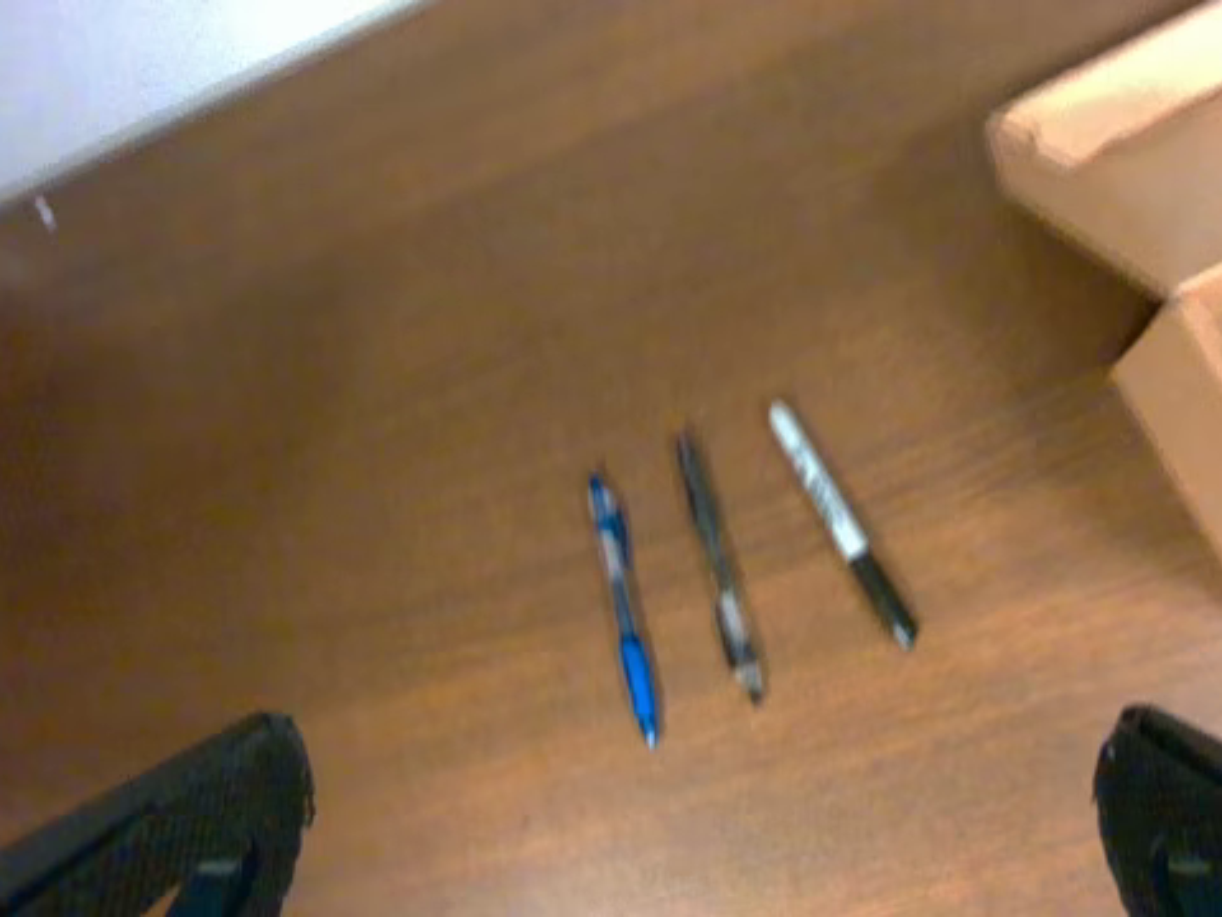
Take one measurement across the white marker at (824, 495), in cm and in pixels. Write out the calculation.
True size ≈ 13.8 cm
Opposite edges: (771, 403), (910, 643)
Size in the image = √((910 - 771)² + (643 - 403)²) = 277 px
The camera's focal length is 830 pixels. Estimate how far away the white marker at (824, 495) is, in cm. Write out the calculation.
Distance = focal length · true size / size in the image = 830 · 13.8 / 277 = 41.4 cm
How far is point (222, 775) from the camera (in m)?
0.08
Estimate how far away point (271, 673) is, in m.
0.48
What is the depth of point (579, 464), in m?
0.45
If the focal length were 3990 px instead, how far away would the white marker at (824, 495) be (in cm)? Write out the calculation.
Distance = focal length · true size / size in the image = 3990 · 13.8 / 277 = 198.8 cm
